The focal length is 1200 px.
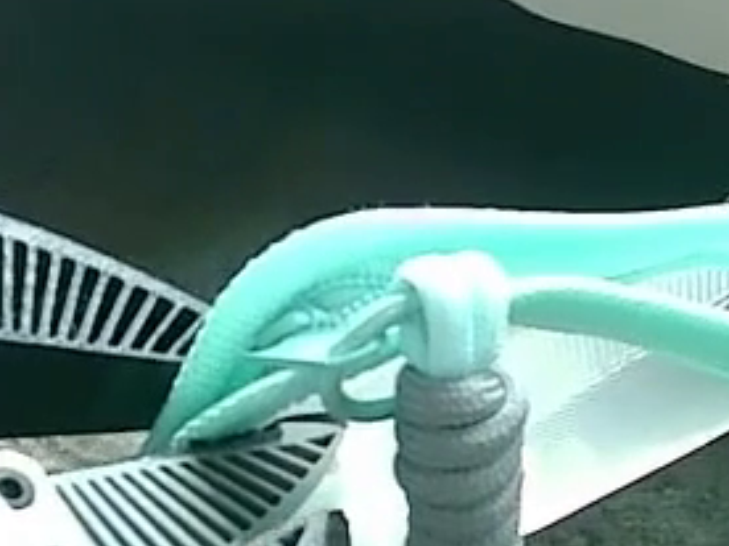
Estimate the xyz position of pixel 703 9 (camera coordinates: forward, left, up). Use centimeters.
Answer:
(49.0, -13.7, 10.7)

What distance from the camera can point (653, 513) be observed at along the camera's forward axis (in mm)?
372

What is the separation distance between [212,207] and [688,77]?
0.705 ft

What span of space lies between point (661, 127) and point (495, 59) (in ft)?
0.284

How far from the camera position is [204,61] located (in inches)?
22.13

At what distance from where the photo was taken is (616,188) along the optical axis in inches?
18.95

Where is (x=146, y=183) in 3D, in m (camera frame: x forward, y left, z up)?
(0.501, 0.090, 0.037)

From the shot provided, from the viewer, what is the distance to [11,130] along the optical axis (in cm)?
53.3

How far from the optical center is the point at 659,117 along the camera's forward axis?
1.676ft

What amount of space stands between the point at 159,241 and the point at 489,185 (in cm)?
13.4

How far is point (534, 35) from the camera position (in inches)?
21.96

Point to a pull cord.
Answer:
(460, 484)

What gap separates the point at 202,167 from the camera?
0.506 m

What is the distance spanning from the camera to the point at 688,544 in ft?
1.190

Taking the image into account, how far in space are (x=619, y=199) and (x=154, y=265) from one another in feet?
0.605
